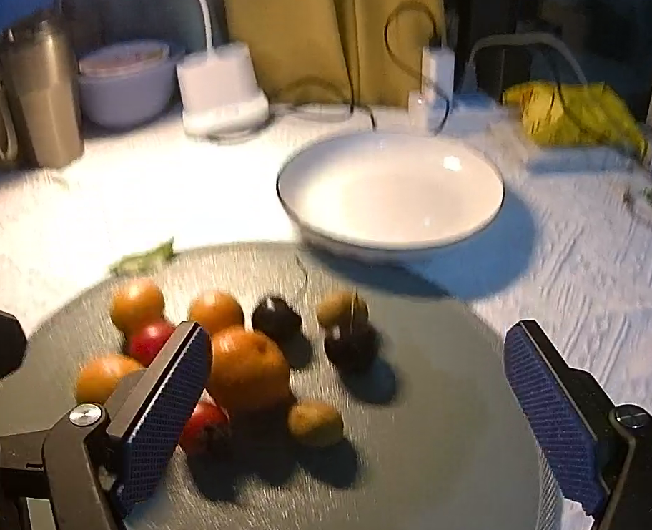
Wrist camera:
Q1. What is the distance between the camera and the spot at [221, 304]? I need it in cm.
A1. About 23.8 centimetres.

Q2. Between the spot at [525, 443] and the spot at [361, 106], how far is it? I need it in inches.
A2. About 17.2 inches.

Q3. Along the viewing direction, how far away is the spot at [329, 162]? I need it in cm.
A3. About 38.4 centimetres.

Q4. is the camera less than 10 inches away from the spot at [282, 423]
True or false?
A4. True.

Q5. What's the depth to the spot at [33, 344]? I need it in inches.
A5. About 9.7 inches.

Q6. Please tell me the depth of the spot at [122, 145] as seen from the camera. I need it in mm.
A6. About 460 millimetres.

